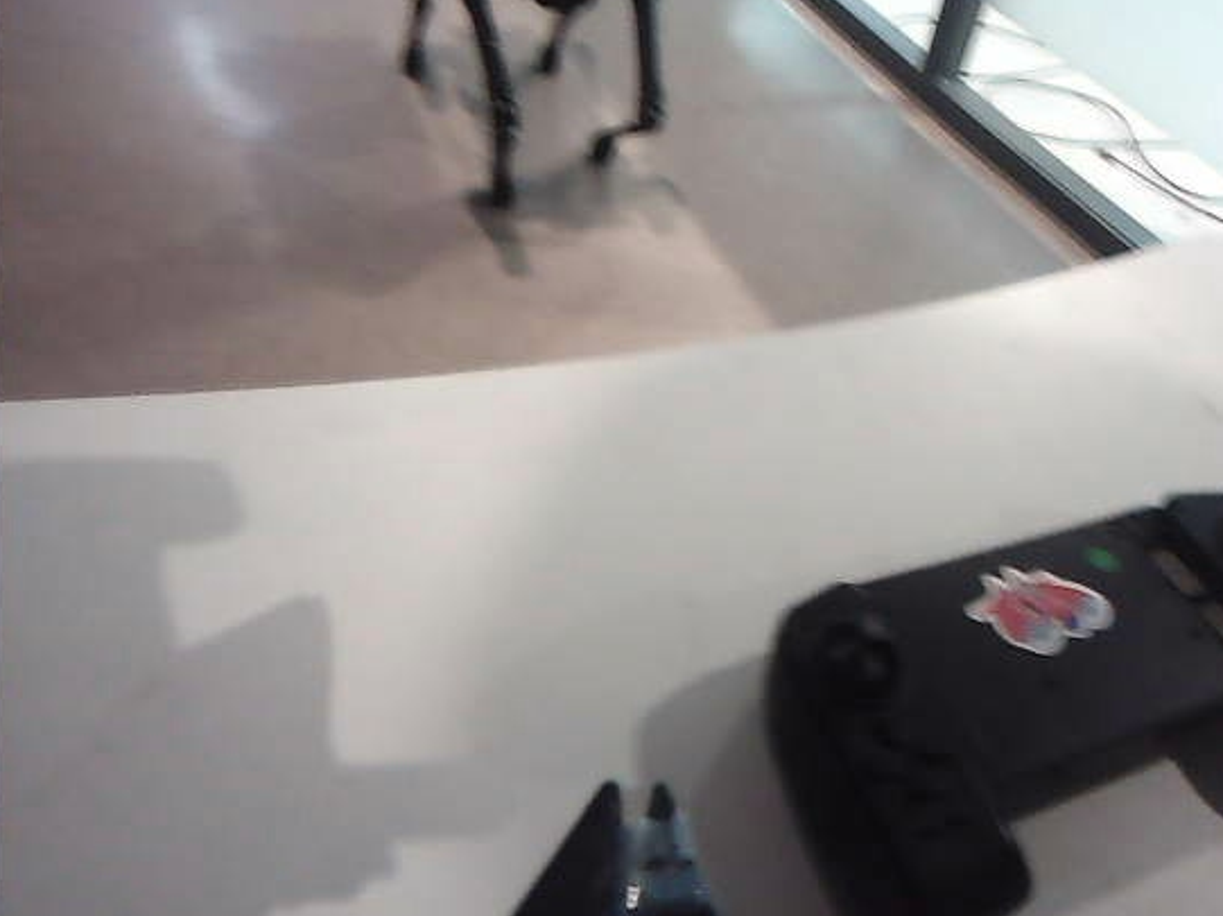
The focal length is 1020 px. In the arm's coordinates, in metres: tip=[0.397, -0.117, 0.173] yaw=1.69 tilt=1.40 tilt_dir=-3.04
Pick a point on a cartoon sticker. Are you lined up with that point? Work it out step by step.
Cartoon sticker: pixel (1038, 611)
Going straight down, the gripper lands: below the picture
Error right in the picture ≈ 0.132 m
Error up in the picture ≈ 0.184 m
Picture right, in the arm's axes = (cos(yaw), sin(yaw)) = (cos(1.69), sin(1.69)) = (-0.119, 0.993)
Picture up, in the arm's axes = (-sin(yaw), cos(yaw)) = (-0.993, -0.119)
Move = error right × picture right + error up × picture up = 0.132 × (-0.119, 0.993) + 0.184 × (-0.993, -0.119) = (-0.198, 0.109) m
Target = tip + move = (0.397, -0.117) + (-0.198, 0.109) = (0.199, -0.008) m
Length of the move = √((-0.198)² + 0.109²) = 0.226 m
Lined up (within 0.02 m)? 0.226 ≥ 0.02, so no
